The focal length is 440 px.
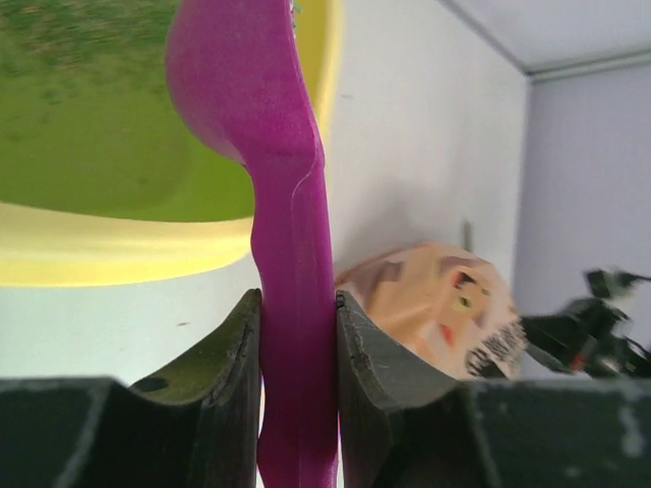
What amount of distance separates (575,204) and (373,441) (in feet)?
3.109

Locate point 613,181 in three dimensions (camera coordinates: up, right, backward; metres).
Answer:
(0.116, 0.534, -0.831)

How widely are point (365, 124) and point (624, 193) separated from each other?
58.8 centimetres

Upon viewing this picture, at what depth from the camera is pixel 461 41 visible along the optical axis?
665 mm

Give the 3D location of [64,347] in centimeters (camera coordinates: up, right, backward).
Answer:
(-7.1, -17.9, -28.9)

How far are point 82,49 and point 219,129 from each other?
22.6 centimetres

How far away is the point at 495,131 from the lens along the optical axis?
0.781 m

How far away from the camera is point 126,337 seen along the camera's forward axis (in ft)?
1.051

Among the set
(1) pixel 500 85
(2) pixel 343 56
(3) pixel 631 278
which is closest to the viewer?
(2) pixel 343 56

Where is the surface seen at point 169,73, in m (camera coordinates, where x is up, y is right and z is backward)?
(0.049, -0.045, -0.124)

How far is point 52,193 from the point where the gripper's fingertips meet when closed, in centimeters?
21.5

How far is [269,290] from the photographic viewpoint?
4.82 inches

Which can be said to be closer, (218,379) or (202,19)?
(218,379)

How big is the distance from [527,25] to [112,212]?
0.718 meters

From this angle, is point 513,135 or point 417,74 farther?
point 513,135

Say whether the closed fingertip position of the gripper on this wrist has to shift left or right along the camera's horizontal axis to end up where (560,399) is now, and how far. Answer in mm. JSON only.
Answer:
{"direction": "right", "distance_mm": 26}

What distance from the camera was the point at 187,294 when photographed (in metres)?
0.356

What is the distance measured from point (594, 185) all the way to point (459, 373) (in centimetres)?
60.7

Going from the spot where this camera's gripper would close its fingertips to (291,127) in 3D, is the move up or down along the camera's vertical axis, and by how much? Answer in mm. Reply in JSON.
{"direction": "up", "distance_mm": 50}

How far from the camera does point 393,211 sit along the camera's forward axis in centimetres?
56.7

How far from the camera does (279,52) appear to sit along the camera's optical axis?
11.7cm

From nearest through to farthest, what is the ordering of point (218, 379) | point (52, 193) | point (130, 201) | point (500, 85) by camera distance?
point (218, 379) < point (52, 193) < point (130, 201) < point (500, 85)

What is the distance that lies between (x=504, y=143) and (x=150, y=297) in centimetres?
70.6

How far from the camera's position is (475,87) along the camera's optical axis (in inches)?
27.97

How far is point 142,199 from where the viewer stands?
1.045 feet

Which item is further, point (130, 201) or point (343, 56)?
point (343, 56)

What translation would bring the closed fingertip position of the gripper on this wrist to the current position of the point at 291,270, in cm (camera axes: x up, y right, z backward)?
(1.1, -0.1, 2.8)
